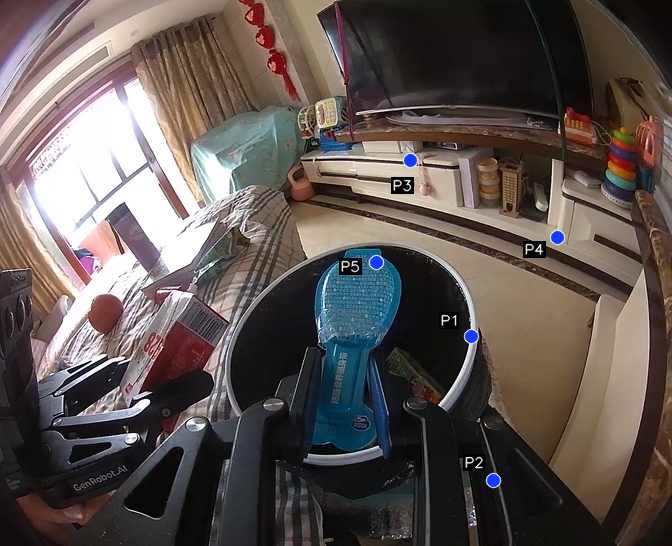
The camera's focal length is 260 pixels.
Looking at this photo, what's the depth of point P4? Its depth is about 25.8 inches.
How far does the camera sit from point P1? Roughly 5.6 inches from the viewpoint.
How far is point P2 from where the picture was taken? Roughly 1.7 inches from the viewpoint.
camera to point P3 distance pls Its depth is about 38.7 inches.
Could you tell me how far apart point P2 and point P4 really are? roughly 38.1 inches
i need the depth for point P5 I'd estimate 5.4 inches.
